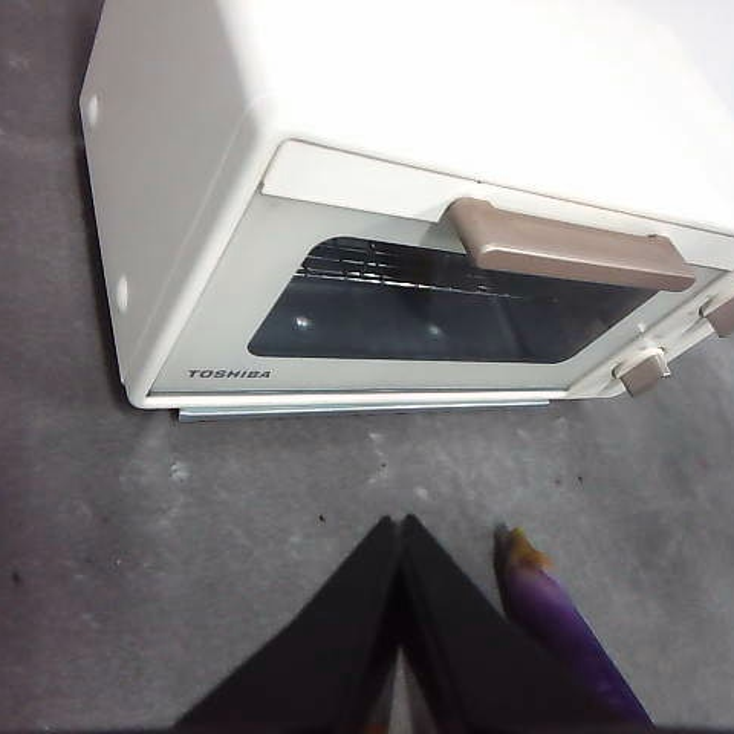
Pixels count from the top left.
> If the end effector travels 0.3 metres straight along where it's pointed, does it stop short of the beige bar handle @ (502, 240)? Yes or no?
No.
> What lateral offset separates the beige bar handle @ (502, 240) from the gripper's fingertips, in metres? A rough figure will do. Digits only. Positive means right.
0.04
